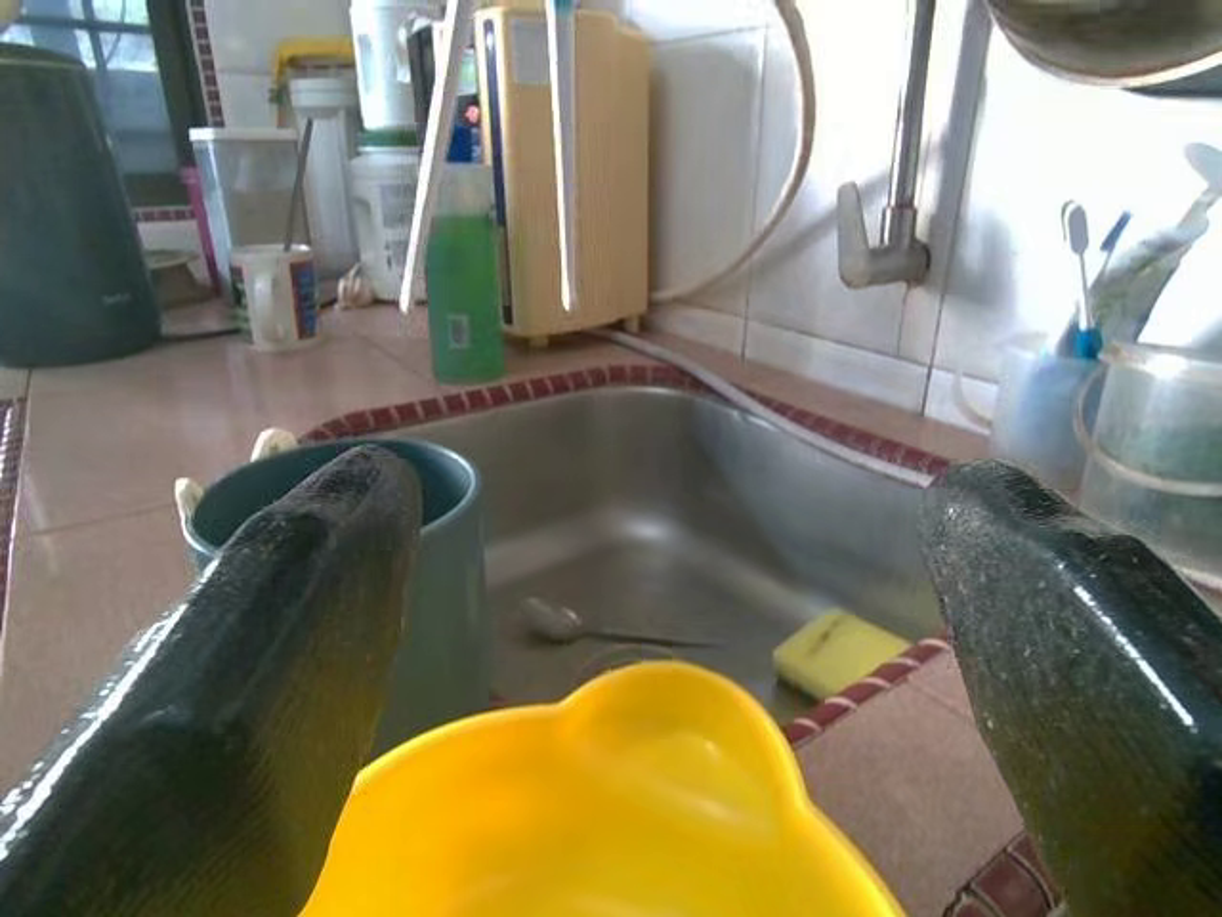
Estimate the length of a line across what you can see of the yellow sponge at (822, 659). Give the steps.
True size ≈ 7.4 cm
Endpoints: (788, 683), (875, 624)
Size in pixels = √((875 − 788)² + (683 − 624)²) = 105 px
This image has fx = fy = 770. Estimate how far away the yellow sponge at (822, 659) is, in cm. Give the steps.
Depth = focal length × true size / size in pixels = 770 × 7.4 / 105 = 54.3 cm
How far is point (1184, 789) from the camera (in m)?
0.057
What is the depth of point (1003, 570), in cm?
7.9
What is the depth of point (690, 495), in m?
0.670
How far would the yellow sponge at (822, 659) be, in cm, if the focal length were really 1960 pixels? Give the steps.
Depth = focal length × true size / size in pixels = 1960 × 7.4 / 105 = 138.1 cm
